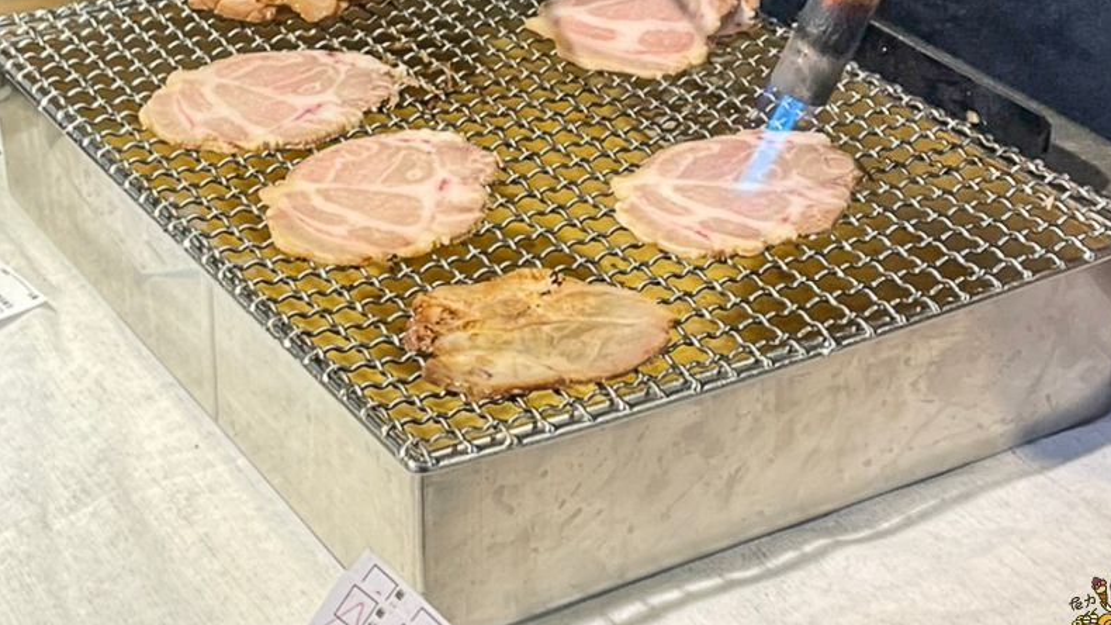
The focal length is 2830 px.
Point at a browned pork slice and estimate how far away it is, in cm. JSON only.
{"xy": [269, 100], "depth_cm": 115.4}
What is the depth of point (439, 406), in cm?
99.8
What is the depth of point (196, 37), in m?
1.215
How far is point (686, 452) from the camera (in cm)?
101.2
